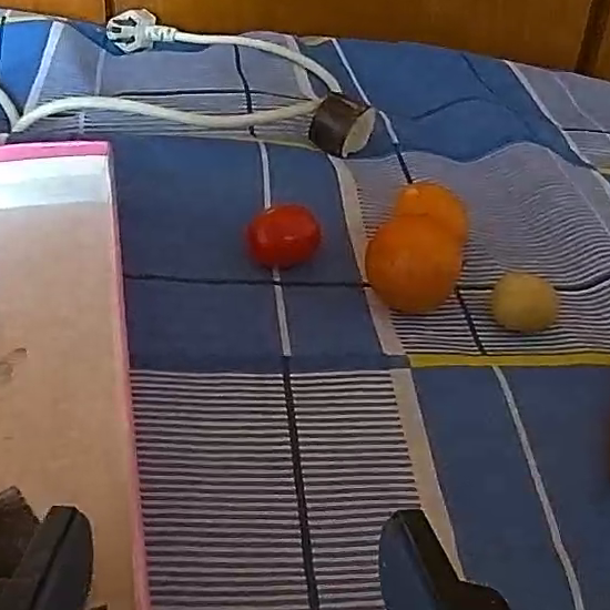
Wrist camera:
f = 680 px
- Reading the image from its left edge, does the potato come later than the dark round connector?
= yes
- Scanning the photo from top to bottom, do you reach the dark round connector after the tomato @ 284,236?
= no
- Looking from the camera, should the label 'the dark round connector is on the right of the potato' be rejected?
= yes
